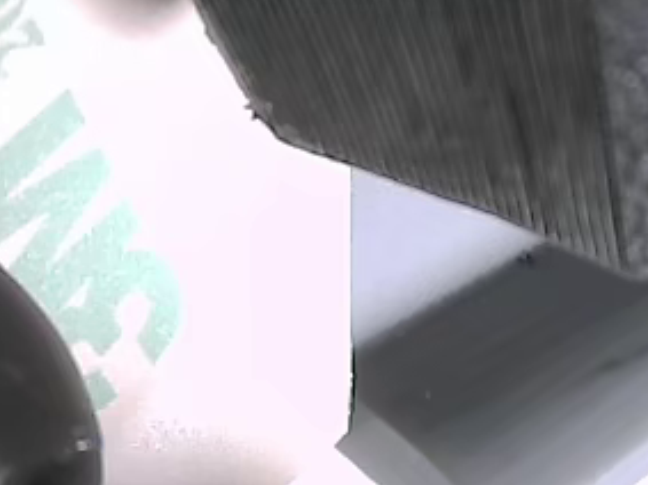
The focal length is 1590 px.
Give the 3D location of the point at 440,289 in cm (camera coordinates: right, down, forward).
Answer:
(1.0, 0.4, 13.6)

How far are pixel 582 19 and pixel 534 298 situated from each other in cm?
8.3

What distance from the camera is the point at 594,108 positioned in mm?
64

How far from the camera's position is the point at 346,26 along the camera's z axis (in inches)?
2.70

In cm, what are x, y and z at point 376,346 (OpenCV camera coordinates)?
(0.4, 0.9, 13.3)

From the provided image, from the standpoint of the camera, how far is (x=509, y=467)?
0.126 meters

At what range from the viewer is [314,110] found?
0.078m

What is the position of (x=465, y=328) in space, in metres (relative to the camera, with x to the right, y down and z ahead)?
(0.012, 0.007, 0.136)

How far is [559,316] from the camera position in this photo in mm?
139

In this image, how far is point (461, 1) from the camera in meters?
0.062

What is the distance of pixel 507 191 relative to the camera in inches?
3.00

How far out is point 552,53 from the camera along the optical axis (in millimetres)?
62

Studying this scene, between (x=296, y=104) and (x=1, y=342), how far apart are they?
0.019 meters

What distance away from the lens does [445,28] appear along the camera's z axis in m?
0.065
